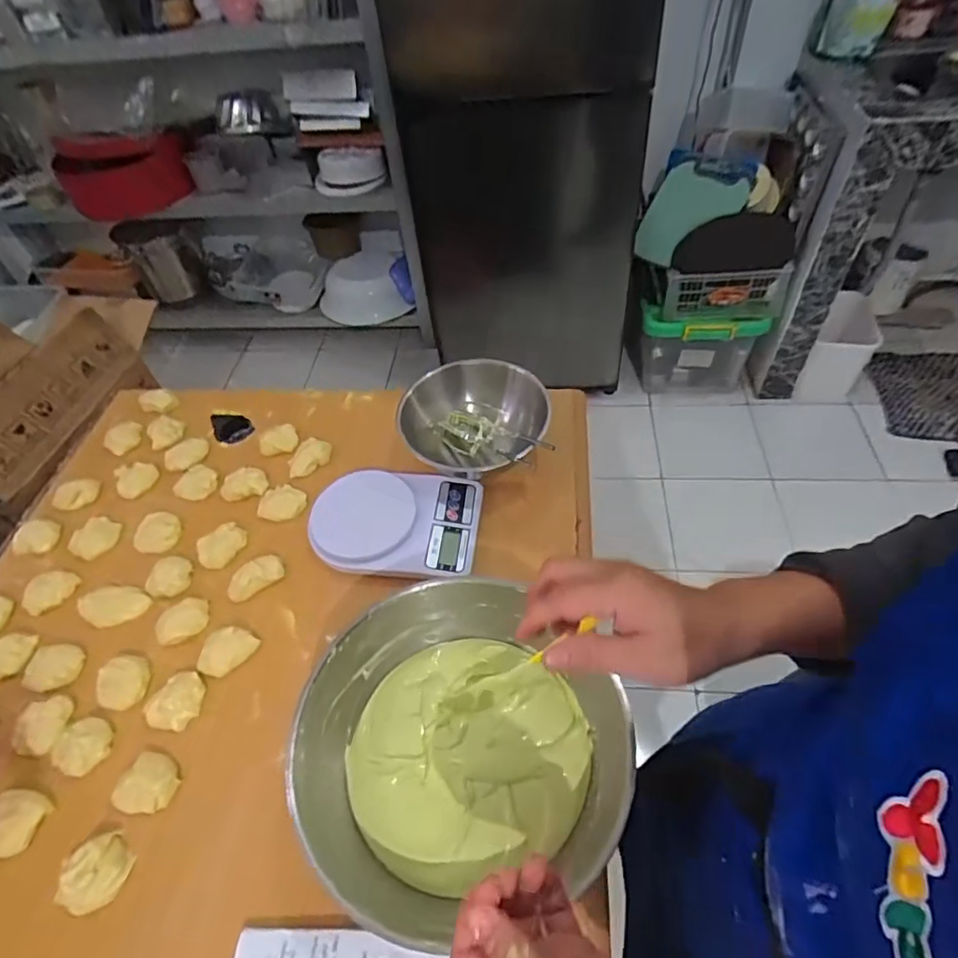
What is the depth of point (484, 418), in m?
0.684
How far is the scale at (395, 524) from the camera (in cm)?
66.0
